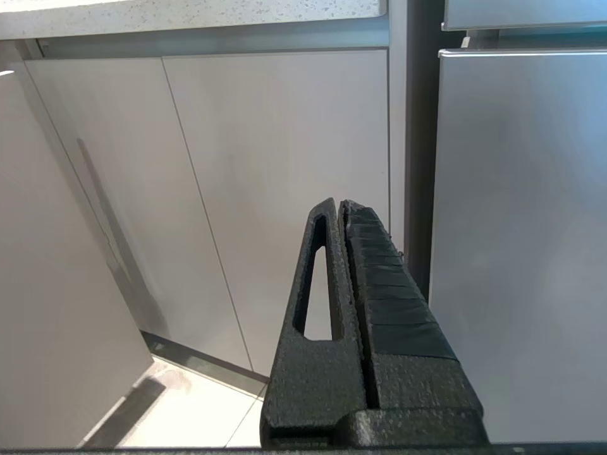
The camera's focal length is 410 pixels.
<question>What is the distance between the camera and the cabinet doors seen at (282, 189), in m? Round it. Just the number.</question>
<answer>0.56</answer>
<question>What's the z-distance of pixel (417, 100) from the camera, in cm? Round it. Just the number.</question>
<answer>42</answer>
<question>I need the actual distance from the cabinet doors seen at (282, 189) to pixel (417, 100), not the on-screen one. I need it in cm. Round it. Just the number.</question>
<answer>21</answer>
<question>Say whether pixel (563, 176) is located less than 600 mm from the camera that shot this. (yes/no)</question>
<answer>yes</answer>
